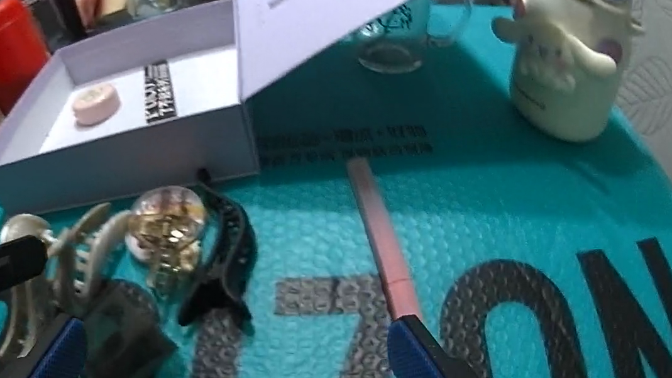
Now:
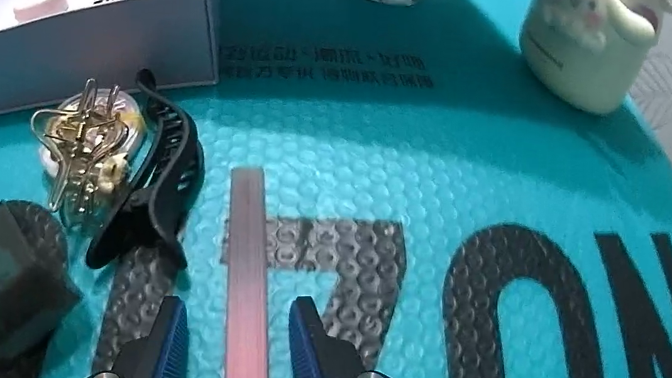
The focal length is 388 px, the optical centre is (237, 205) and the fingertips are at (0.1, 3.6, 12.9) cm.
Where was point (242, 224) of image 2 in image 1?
[289, 285]
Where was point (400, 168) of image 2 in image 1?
[404, 228]
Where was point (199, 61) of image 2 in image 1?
[243, 159]
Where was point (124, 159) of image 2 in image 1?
[198, 245]
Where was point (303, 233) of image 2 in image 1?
[333, 287]
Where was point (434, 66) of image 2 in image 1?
[433, 130]
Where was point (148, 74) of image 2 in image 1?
[205, 173]
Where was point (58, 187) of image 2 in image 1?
[153, 270]
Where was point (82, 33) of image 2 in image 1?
[145, 144]
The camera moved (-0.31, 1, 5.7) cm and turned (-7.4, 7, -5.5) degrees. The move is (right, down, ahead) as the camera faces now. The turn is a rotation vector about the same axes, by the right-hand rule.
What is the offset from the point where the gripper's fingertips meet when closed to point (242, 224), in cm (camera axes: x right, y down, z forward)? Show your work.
Match in image 1: (289, 285)
Lens distortion: too large to triangulate
Estimated depth ≈ 14.1 cm
Right of the camera = (x − centre x) × depth / focal length = (242 − 237) × 14.1 / 388 = 0.2 cm
Down from the camera = (y − centre y) × depth / focal length = (224 − 205) × 14.1 / 388 = 0.7 cm
From the fingertips = (right, down, depth) − fingertips = (0.2, 0.7, 14.1) − (0.1, 3.6, 12.9) = (0.1, -2.9, 1.2) cm
Between the fingers? no
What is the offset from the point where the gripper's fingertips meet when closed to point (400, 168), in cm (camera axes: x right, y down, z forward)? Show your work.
Match in image 1: (404, 228)
Lens distortion: small
With the camera's turn undone = (404, 228) rotated by (7.4, -7, 5.5) degrees = (350, 191)
Disparity in x = 350 − 400 = -50 px
Pixels from centre = 350 − 237 = 113 px
Depth = (focal length × move right − pixels from centre × move ahead) / disparity = (388 × (-0.31) − 113 × 5.7) / (-50) = (-120.28 − 644.1) / (-50) = -764.38 / (-50) = 15.3 cm
Right of the camera ≈ 6.9 cm
Down from the camera ≈ -1.5 cm
From the fingertips = (right, down, depth) − fingertips = (6.9, -1.5, 15.3) − (0.1, 3.6, 12.9) = (6.8, -5.1, 2.4) cm
Between the fingers? no
